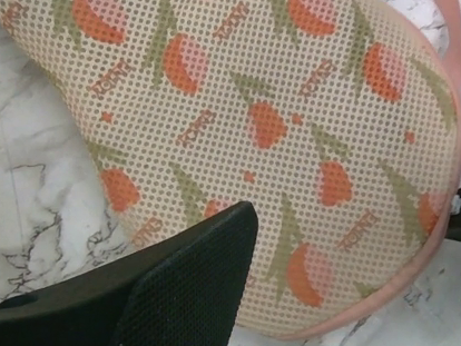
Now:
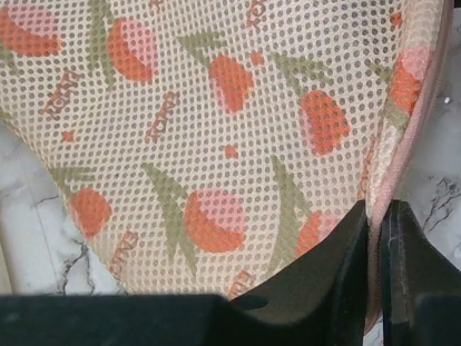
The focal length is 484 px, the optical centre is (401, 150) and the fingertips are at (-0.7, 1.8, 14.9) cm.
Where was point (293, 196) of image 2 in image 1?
[291, 226]
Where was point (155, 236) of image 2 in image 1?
[177, 227]
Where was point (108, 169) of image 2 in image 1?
[139, 158]
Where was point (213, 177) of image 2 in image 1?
[230, 192]
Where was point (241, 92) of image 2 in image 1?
[272, 136]
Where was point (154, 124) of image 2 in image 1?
[186, 131]
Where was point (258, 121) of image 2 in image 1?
[280, 163]
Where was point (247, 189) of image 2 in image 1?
[256, 210]
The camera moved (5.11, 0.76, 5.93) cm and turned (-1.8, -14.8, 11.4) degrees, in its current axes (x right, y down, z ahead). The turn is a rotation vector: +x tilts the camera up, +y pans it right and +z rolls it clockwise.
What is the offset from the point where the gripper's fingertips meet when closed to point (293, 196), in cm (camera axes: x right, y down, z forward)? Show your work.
Same point in image 1: (291, 226)
Lens distortion: small
With the camera's turn undone = (291, 226) rotated by (1.8, 14.8, -11.4) degrees = (432, 217)
Parallax in x = 432 − 293 = 139 px
Pixels from centre = 432 − 401 = 31 px
Depth = (focal length × move right − pixels from centre × move ahead) ÷ parallax = (484 × 5.11 − 31 × 5.93) ÷ 139 = (2473.24 − 183.83) ÷ 139 = 2289.41 ÷ 139 = 16.5 cm
Right of the camera = (x − centre x) × depth ÷ focal length = (293 − 401) × 16.5 ÷ 484 = -3.7 cm
Down from the camera = (y − centre y) × depth ÷ focal length = (196 − 150) × 16.5 ÷ 484 = 1.6 cm
Offset = (right, down, depth) − fingertips = (-3.7, 1.6, 16.5) − (-0.7, 1.8, 14.9) = (-3.0, -0.2, 1.6) cm
If I closed now, would that point be between the fingertips? maybe
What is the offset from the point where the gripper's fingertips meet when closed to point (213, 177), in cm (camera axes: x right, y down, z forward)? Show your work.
Same point in image 1: (230, 192)
Lens distortion: small
With the camera's turn undone = (230, 192) rotated by (1.8, 14.8, -11.4) degrees = (370, 194)
Parallax in x = 370 − 213 = 157 px
Pixels from centre = 370 − 401 = -31 px
Depth = (focal length × move right − pixels from centre × move ahead) ÷ parallax = (484 × 5.11 − (-31) × 5.93) ÷ 157 = (2473.24 − (-183.83)) ÷ 157 = 2657.07 ÷ 157 = 16.9 cm
Right of the camera = (x − centre x) × depth ÷ focal length = (213 − 401) × 16.9 ÷ 484 = -6.6 cm
Down from the camera = (y − centre y) × depth ÷ focal length = (177 − 150) × 16.9 ÷ 484 = 0.9 cm
Offset = (right, down, depth) − fingertips = (-6.6, 0.9, 16.9) − (-0.7, 1.8, 14.9) = (-5.9, -0.9, 2.0) cm
If I closed now, would that point be between the fingertips? no
